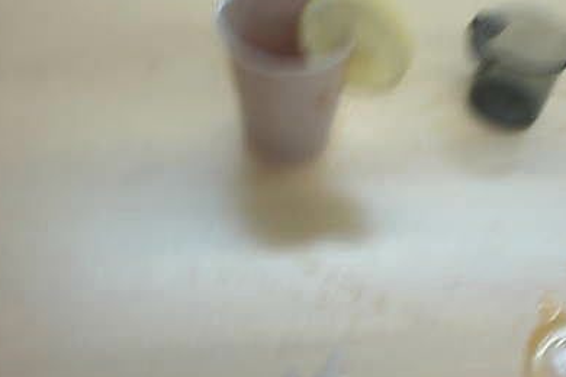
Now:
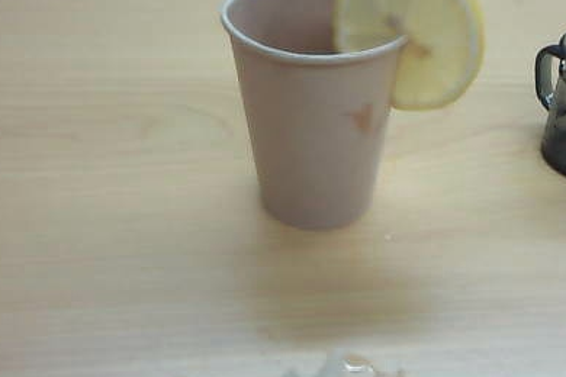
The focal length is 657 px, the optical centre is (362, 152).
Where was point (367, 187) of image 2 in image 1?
[326, 134]
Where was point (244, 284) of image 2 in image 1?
[234, 207]
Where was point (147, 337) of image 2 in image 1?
[167, 245]
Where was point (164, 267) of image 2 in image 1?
[176, 192]
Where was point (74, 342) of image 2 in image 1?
[117, 248]
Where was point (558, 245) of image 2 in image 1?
[465, 179]
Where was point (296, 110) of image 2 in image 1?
[271, 92]
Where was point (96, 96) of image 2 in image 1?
[109, 35]
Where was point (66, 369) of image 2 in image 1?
[114, 266]
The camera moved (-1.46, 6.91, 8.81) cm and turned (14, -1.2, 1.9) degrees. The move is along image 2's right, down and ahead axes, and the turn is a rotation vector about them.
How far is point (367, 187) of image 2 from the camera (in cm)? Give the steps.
In image 1: (326, 134)
Lens distortion: small
Without the rotation = (326, 134) rotated by (-14, 1.2, -1.9) degrees = (341, 298)
Disparity in y = 298 - 187 = 111 px
Pixels from centre = 298 - 152 = 146 px
Depth = (focal length * move down - pixels from centre * move ahead) / disparity = (657 * 6.91 - 146 * 8.81) / 111 = (4539.87 - 1286.26) / 111 = 3253.61 / 111 = 29.3 cm
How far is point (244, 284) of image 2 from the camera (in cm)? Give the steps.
In image 1: (234, 207)
Lens distortion: small
Without the rotation = (234, 207) rotated by (-14, 1.2, -1.9) degrees = (247, 379)
Disparity in y = 379 - 284 = 95 px
Pixels from centre = 379 - 152 = 227 px
Depth = (focal length * move down - pixels from centre * move ahead) / disparity = (657 * 6.91 - 227 * 8.81) / 95 = (4539.87 - 1999.87) / 95 = 2540 / 95 = 26.7 cm
